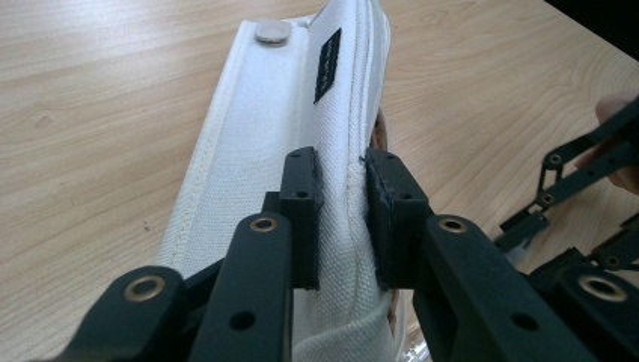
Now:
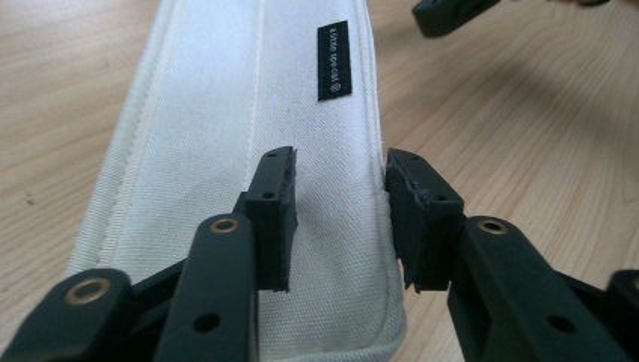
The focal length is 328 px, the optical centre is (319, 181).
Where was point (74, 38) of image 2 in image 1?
[175, 96]
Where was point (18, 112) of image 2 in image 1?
[137, 155]
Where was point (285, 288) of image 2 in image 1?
moved
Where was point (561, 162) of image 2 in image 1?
[576, 218]
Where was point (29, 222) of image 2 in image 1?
[146, 244]
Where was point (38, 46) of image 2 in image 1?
[150, 102]
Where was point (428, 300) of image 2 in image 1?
hidden
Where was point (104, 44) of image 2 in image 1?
[197, 101]
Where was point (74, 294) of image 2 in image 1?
on the gripper
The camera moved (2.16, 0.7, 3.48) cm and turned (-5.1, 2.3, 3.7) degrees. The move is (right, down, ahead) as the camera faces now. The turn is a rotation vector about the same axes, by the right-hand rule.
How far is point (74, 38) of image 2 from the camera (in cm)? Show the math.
Same point in image 1: (175, 96)
Lens distortion: small
With the camera's turn undone = (175, 96) rotated by (5.1, -2.3, -3.7) degrees = (148, 73)
Shift in x = 148 - 74 = 74 px
Pixels from centre = 148 - 319 = -171 px
Depth = (focal length * move right - pixels from centre * move ahead) / shift = (328 * 2.16 - (-171) * 3.48) / 74 = (708.48 - (-595.08)) / 74 = 1303.56 / 74 = 17.6 cm
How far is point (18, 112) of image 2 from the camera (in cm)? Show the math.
Same point in image 1: (137, 155)
Lens distortion: small
With the camera's turn undone = (137, 155) rotated by (5.1, -2.3, -3.7) degrees = (115, 137)
Shift in x = 115 - 18 = 97 px
Pixels from centre = 115 - 319 = -204 px
Depth = (focal length * move right - pixels from centre * move ahead) / shift = (328 * 2.16 - (-204) * 3.48) / 97 = (708.48 - (-709.92)) / 97 = 1418.4 / 97 = 14.6 cm
